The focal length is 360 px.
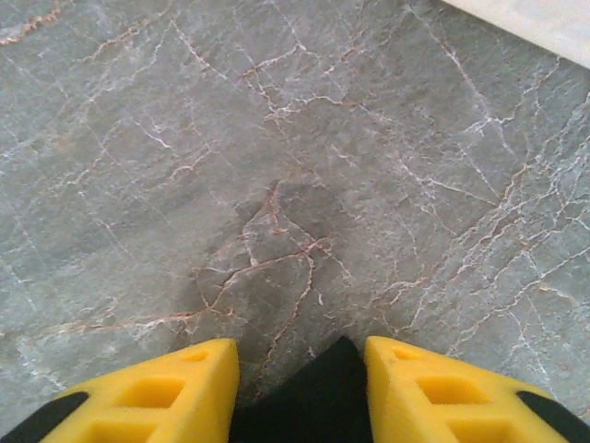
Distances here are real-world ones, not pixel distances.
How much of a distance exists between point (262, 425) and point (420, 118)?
0.299 feet

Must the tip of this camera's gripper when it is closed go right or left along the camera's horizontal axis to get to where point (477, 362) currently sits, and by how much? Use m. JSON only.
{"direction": "right", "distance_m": 0.048}

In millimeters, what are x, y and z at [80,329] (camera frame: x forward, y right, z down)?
(94, -57, 29)

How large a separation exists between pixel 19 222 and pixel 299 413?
0.089 m

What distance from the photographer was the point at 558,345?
9.7 cm

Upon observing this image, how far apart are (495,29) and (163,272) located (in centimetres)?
11.1

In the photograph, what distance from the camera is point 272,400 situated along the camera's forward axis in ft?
0.304

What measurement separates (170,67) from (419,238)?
81 millimetres

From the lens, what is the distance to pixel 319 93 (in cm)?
9.6

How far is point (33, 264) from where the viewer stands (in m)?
0.094

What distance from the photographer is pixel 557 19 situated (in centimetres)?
9.6

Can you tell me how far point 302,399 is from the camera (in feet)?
0.305

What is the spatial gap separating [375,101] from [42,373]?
4.46 inches

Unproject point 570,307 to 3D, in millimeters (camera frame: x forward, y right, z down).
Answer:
(97, 74, 24)

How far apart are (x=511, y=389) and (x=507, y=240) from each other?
45mm

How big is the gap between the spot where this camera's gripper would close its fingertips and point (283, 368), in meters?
0.007

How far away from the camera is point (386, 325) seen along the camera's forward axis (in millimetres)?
96

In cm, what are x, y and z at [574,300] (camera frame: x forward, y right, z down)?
(9.7, 7.5, 2.2)

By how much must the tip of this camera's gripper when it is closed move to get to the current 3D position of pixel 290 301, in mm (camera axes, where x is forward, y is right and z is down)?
(2, -2, -13)

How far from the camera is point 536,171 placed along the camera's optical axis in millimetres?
98

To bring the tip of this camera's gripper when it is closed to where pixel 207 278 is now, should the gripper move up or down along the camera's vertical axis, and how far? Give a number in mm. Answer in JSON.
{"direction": "up", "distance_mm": 19}

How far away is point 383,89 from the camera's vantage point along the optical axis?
0.317ft
